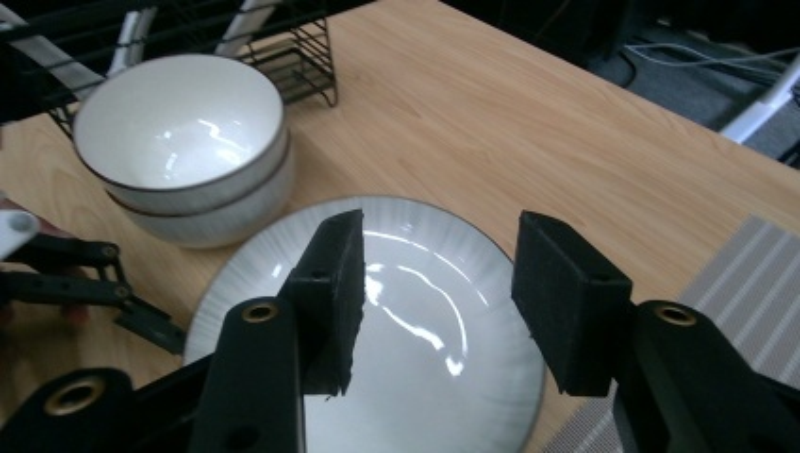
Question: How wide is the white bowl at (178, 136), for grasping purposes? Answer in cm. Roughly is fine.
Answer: About 11 cm.

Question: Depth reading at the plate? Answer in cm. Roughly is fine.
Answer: About 21 cm.

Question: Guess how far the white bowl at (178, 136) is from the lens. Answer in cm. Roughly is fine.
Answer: About 25 cm.

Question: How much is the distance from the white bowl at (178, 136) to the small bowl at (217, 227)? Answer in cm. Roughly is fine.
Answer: About 7 cm.

